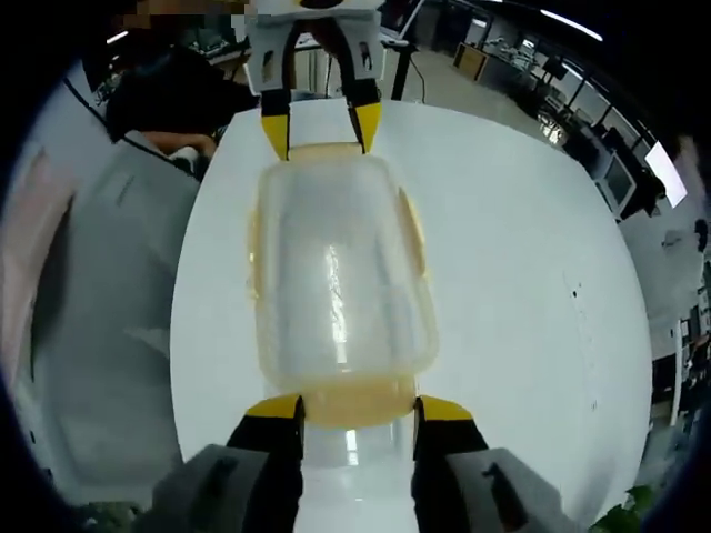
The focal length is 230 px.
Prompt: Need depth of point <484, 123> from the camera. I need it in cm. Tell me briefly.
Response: From the viewpoint of this photo, point <484, 123> is 43.1 cm away.

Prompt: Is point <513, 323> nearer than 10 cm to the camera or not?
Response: no

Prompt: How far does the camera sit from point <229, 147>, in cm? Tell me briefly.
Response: From the lens, point <229, 147> is about 31.9 cm away.

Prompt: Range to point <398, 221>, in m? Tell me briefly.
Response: Point <398, 221> lies at roughly 0.215 m from the camera.

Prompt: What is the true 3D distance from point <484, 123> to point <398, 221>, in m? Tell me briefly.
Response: Straight-line distance, point <484, 123> to point <398, 221>: 0.507 m.

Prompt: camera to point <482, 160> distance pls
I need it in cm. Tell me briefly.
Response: The range from the camera to point <482, 160> is 35.4 cm.

